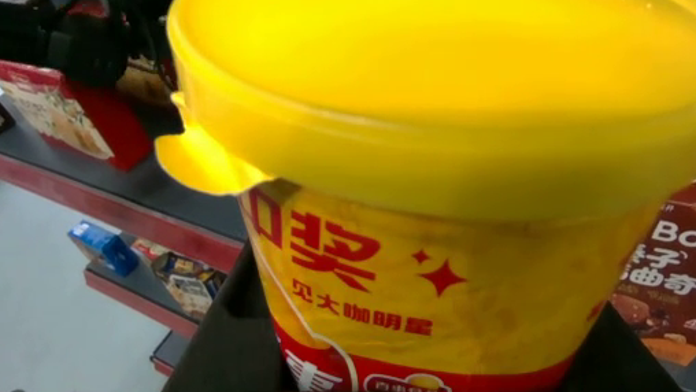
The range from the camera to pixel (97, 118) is 58 cm.
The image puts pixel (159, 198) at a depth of 58 cm.
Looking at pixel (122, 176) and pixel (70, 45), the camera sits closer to pixel (70, 45).
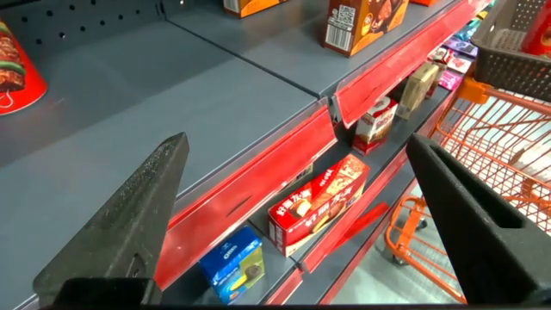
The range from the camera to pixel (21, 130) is 24 cm.
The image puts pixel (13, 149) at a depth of 23 cm.
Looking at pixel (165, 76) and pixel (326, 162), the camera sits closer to pixel (165, 76).
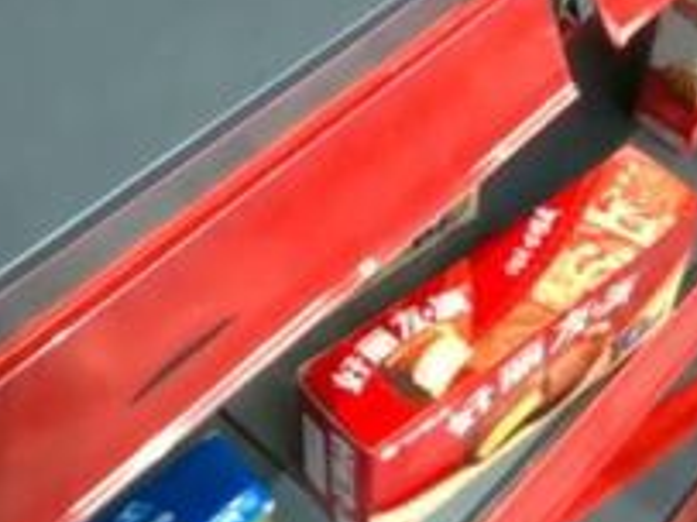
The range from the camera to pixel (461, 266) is 60 cm.
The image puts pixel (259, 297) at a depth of 23 cm.
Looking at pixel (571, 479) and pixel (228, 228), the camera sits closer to pixel (228, 228).
